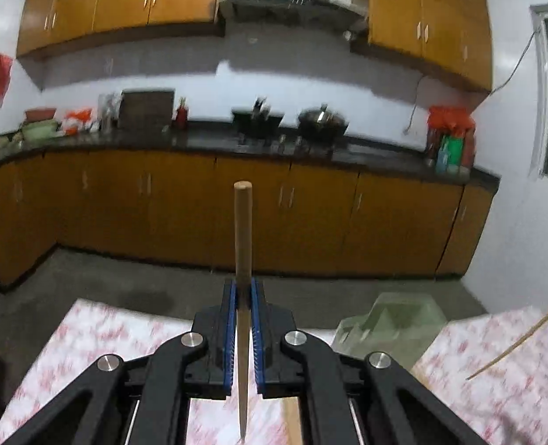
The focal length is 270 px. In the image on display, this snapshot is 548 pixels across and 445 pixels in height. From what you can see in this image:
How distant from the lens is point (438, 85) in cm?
174.4

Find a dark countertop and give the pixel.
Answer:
(200, 139)

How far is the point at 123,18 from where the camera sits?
1.117 metres

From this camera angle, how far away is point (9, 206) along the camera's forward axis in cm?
97.2

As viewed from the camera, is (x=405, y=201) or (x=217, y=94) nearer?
(x=405, y=201)

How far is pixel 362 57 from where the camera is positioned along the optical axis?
1659 mm

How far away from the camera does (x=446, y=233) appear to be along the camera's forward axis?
160.2 cm

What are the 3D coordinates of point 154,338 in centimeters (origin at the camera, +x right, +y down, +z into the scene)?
(-18.7, 18.8, 37.8)

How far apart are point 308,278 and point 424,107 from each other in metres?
1.631

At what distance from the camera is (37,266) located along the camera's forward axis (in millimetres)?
1285

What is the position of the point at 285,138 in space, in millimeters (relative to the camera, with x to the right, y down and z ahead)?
(71, -493, 1558)

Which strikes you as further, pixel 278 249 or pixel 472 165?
pixel 472 165

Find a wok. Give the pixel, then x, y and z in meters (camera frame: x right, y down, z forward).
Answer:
[322,121], at (0.289, -0.571, 1.465)

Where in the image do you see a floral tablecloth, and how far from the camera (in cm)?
[104, 341], 33.9 cm

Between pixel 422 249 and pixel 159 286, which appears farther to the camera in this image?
pixel 422 249

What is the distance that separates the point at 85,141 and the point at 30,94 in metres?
1.086

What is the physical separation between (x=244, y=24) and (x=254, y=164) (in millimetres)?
1102

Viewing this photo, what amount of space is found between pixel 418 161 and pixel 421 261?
710mm

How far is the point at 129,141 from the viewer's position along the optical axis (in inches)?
52.13

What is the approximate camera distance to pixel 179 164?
132.7cm
